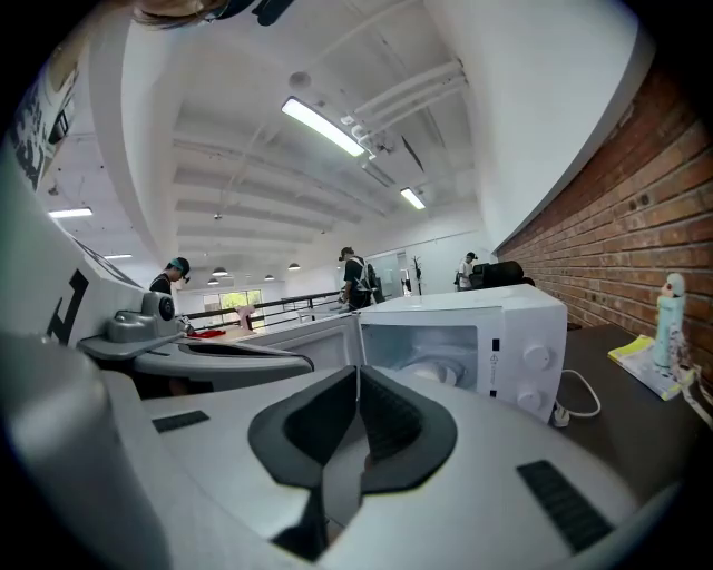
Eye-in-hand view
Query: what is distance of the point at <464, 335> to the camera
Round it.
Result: About 0.5m
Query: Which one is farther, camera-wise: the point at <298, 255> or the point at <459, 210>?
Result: The point at <298, 255>
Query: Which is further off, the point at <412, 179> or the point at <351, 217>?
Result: The point at <351, 217>
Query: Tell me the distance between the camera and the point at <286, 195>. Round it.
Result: About 3.6m
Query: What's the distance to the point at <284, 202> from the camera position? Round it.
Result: About 3.6m
